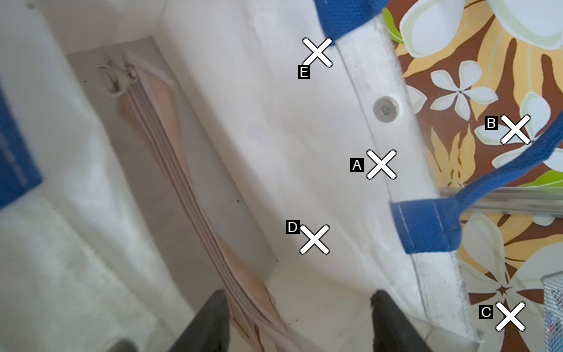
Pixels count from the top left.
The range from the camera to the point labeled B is 0.40 m.
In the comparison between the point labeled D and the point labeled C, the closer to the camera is the point labeled D.
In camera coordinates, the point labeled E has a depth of 0.16 m.
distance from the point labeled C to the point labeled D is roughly 0.33 m
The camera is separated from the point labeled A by 0.17 m.
